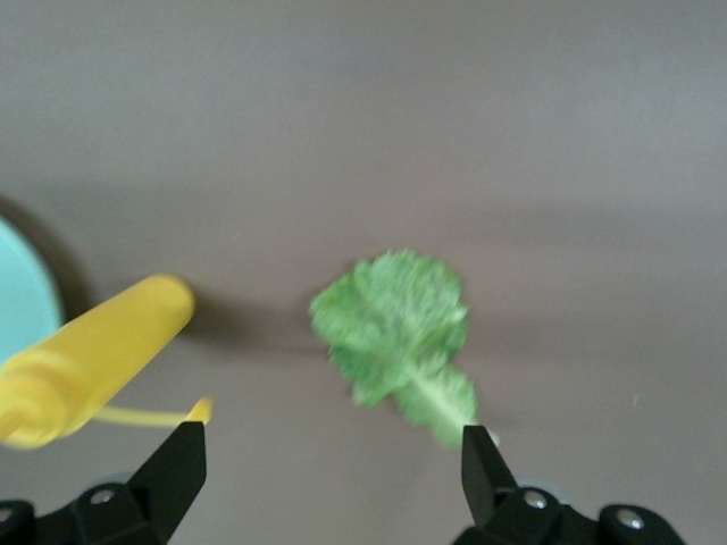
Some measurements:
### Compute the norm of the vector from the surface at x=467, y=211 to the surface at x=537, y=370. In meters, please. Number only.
0.144

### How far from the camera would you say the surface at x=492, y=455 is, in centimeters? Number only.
12.5

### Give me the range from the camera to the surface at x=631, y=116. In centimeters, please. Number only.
29.6

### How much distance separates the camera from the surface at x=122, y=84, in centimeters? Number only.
30.1

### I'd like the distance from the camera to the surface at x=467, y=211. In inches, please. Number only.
12.5

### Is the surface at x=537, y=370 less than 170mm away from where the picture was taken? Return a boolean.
false

